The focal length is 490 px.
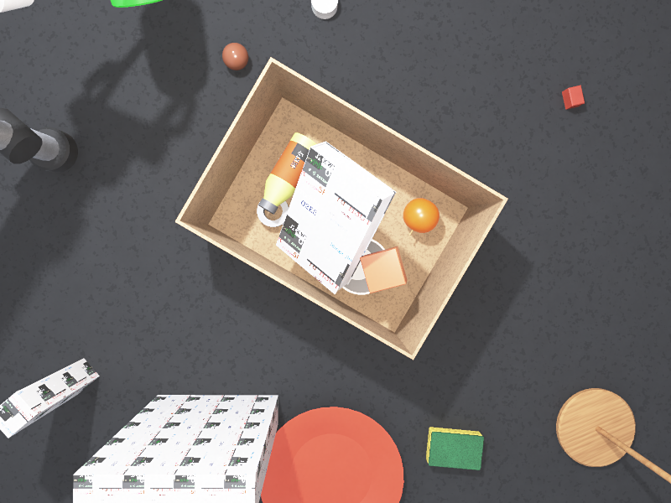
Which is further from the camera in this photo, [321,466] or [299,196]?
[321,466]

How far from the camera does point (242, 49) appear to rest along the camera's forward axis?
0.798 m

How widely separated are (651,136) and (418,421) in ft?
2.107

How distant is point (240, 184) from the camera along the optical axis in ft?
2.743

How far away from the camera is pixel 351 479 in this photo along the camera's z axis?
853 millimetres

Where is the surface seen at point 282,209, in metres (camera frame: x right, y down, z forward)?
(-0.091, -0.073, 0.839)

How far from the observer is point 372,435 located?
84.2cm

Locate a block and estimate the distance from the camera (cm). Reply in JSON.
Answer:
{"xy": [383, 269], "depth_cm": 70.4}

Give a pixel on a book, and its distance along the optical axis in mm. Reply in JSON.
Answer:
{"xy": [333, 215], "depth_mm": 672}

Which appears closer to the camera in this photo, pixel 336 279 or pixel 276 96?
pixel 336 279

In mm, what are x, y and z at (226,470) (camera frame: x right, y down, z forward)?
(-128, 256, 572)

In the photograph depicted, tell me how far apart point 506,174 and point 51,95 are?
78.7cm

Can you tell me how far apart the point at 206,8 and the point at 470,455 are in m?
0.882

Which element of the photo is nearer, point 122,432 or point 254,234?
point 122,432

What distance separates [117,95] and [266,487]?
2.342 ft

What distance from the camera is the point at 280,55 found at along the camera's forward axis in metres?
0.835

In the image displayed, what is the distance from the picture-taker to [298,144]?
78.1 cm

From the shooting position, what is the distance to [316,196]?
26.65 inches

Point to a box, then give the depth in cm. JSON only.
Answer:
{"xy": [44, 396], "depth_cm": 69.3}

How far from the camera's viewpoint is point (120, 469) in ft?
1.879
